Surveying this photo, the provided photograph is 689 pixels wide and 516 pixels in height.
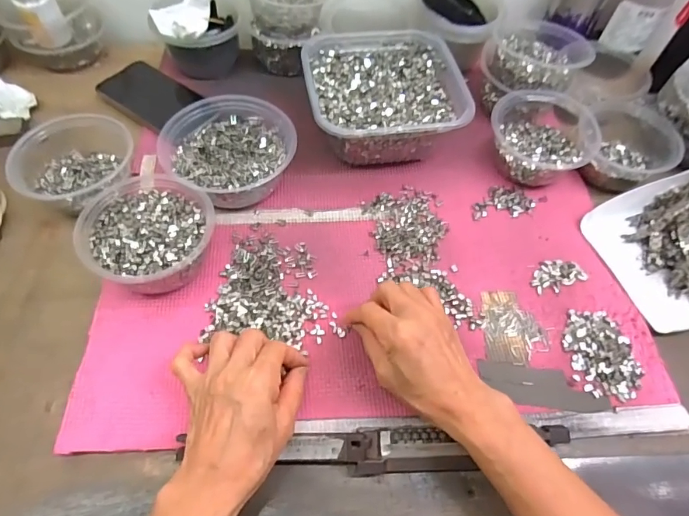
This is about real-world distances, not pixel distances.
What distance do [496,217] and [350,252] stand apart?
0.170m

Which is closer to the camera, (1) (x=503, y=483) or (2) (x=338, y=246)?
(1) (x=503, y=483)

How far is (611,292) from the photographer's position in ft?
1.472

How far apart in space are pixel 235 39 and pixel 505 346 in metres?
0.505

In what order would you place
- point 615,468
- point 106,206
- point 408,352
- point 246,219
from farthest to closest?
1. point 246,219
2. point 106,206
3. point 615,468
4. point 408,352

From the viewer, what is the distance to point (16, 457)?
13.81 inches

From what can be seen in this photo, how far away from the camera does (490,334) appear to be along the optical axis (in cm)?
41.7

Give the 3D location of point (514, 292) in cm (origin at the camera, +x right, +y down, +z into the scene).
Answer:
(16.9, 3.4, 44.1)

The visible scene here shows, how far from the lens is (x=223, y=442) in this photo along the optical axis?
0.297 meters

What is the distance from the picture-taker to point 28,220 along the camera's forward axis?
0.461 meters

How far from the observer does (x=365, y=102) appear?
1.664 feet

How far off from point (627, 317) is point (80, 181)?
569 millimetres

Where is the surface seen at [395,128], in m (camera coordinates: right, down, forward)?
(0.052, -0.133, 0.454)

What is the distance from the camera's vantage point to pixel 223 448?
0.295 m

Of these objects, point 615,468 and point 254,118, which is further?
point 254,118

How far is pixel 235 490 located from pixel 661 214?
1.652 ft

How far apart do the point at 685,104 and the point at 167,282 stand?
593mm

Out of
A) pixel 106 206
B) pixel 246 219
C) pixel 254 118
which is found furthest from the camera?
pixel 254 118

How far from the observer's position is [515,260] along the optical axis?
1.520 ft

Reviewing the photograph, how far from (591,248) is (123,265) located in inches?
18.32

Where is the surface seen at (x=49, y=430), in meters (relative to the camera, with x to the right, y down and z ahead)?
(-0.242, 0.141, 0.362)

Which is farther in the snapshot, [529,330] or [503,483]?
[529,330]

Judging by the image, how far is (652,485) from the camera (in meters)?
0.359
